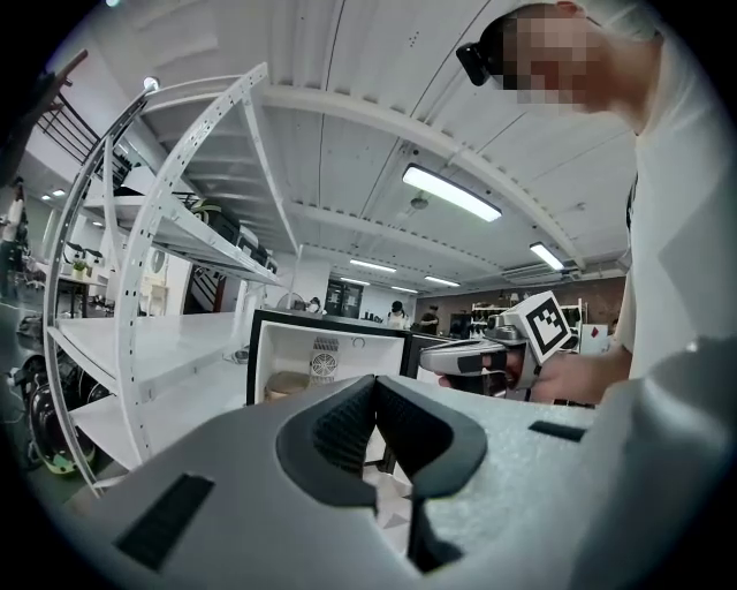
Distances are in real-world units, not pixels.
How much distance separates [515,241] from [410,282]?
2.647 meters

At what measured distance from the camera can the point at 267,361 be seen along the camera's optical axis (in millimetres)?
426

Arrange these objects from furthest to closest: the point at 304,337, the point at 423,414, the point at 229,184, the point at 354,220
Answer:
the point at 354,220 → the point at 229,184 → the point at 304,337 → the point at 423,414

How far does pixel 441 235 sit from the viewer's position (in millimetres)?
3033

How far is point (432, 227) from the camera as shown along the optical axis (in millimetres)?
2817

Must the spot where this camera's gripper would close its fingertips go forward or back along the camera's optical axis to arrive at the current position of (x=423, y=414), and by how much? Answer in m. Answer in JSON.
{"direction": "back", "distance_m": 0.043}

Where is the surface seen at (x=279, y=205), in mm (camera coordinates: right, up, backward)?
(-583, 547, -967)

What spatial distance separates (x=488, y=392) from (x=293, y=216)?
140.30 inches

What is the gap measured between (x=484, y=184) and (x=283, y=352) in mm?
2398

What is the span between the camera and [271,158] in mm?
1507

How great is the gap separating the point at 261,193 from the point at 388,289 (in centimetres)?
400.7

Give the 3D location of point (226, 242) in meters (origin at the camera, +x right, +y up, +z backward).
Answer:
(-0.523, 0.178, -0.510)

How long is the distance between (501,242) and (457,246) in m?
0.855

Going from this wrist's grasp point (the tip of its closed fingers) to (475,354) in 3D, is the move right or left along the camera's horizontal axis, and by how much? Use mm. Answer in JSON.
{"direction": "right", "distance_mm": 112}

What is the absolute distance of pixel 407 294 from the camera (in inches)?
186.31

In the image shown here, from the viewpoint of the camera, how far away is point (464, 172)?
4.996 feet

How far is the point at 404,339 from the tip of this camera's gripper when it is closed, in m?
0.389

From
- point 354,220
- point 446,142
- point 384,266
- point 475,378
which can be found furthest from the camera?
point 384,266

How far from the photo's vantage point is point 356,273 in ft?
14.872

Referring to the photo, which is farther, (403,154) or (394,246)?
(394,246)

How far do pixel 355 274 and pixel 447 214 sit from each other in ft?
9.060

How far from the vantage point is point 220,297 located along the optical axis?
366.0 centimetres

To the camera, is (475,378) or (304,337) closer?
(475,378)

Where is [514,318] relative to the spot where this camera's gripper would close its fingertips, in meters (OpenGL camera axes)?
(0.169, 0.020, -0.069)

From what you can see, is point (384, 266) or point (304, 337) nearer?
point (304, 337)

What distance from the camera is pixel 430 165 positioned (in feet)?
5.118

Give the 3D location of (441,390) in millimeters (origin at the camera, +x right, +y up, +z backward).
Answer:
(38, -53, -83)
